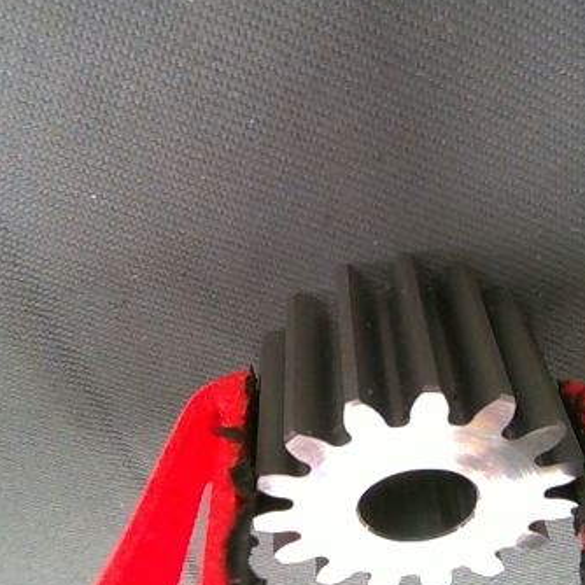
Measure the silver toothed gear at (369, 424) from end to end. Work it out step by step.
Real span ≈ 3.7 cm
Edges: (258, 422), (570, 429)
Span in pixels = √((570 - 258)² + (429 - 422)²) = 312 px
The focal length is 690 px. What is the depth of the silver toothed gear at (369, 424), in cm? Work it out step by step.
Distance = focal length × real span / span in pixels = 690 × 3.7 / 312 = 8.2 cm
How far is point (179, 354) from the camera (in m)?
0.105
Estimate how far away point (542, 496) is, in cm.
8.2
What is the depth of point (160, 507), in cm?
7.1
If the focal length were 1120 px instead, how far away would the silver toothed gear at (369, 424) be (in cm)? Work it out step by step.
Distance = focal length × real span / span in pixels = 1120 × 3.7 / 312 = 13.3 cm
